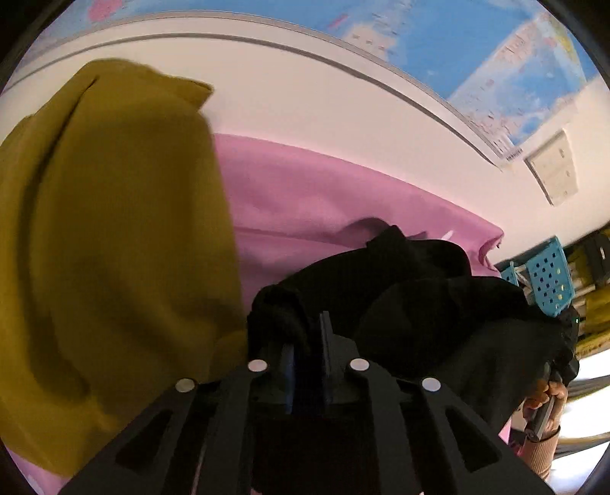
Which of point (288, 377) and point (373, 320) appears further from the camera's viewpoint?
point (373, 320)

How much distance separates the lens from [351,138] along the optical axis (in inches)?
7.34

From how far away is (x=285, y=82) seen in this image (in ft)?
0.43

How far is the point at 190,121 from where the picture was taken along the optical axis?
0.12 meters

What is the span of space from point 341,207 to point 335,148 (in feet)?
0.22

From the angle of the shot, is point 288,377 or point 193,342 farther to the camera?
point 193,342

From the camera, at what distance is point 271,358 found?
0.08m

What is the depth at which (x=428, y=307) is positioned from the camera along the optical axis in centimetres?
18.3

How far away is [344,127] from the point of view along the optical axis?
0.571 feet

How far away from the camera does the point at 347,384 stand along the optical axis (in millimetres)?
70

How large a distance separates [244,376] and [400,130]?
21.6 cm

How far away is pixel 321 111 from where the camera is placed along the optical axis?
6.18 inches

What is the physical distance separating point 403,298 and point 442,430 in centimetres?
15.5

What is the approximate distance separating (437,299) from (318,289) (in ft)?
0.36

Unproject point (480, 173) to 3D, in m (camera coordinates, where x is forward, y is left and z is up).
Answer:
(0.220, -0.220, 0.112)

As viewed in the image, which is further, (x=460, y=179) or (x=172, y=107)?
(x=460, y=179)

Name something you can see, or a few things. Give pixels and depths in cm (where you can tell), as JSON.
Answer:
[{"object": "socket plate", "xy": [553, 171]}, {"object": "map", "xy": [477, 50]}, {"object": "mustard-yellow folded garment", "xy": [114, 229]}, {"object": "pink sheet", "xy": [305, 198], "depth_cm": 22.7}, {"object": "black garment", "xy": [419, 305], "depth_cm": 18.4}]

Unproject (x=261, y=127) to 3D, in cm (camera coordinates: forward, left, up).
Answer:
(16.8, 3.6, 11.1)
